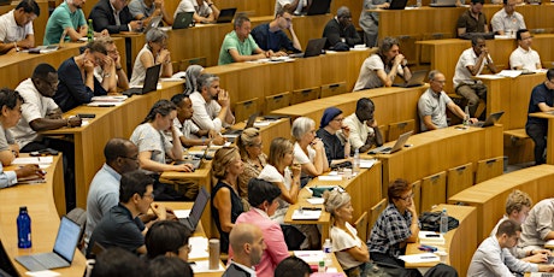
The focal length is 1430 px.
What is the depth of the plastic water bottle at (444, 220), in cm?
1049.4
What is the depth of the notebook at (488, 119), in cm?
1457.1
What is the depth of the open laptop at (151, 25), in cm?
1456.6
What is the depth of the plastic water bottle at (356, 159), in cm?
1150.5
